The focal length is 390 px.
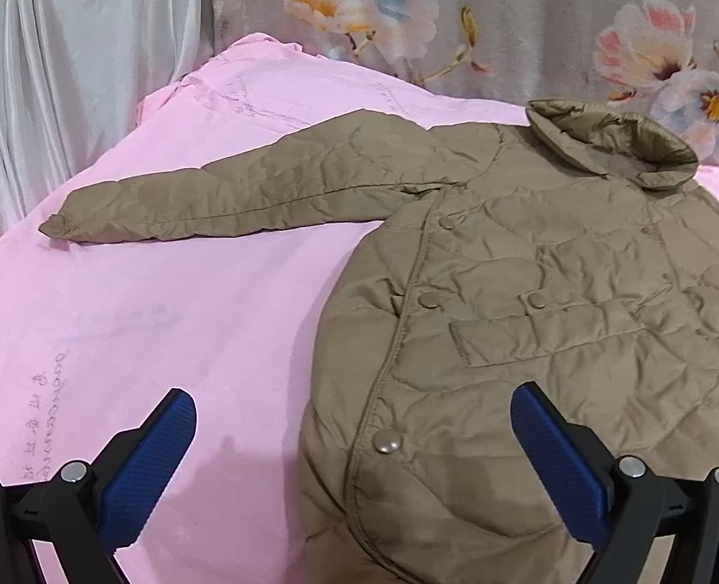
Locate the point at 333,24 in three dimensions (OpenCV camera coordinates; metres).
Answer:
(-0.045, -0.480, 0.573)

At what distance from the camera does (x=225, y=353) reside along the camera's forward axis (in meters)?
0.234

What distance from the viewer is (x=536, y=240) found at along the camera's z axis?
0.291 meters

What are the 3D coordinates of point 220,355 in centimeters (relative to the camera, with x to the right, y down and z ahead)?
(-8.8, 4.1, 23.2)

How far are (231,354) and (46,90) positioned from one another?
417mm

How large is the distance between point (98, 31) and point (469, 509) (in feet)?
2.049

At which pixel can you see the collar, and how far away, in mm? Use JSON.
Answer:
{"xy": [612, 143], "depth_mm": 433}

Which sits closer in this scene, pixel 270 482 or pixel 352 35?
pixel 270 482

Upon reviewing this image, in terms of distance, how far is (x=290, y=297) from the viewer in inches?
10.71

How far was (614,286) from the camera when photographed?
0.248 metres

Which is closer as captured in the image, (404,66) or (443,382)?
(443,382)

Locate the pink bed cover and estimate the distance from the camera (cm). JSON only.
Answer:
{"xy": [100, 344], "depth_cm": 22.8}

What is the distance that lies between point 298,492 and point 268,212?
24.6 cm

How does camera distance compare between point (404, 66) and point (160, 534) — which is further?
point (404, 66)

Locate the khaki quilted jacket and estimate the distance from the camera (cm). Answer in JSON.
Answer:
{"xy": [571, 344], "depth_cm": 21.2}

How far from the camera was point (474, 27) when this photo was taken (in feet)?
1.618

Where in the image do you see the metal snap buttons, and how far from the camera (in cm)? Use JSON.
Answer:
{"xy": [389, 441], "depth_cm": 17.5}

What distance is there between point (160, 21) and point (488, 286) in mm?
611

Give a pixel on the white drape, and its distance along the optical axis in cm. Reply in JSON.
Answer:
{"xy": [69, 56], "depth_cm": 31.3}

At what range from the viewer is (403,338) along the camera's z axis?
218mm

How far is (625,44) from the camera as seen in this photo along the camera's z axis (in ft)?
1.315

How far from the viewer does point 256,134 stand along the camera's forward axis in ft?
1.445
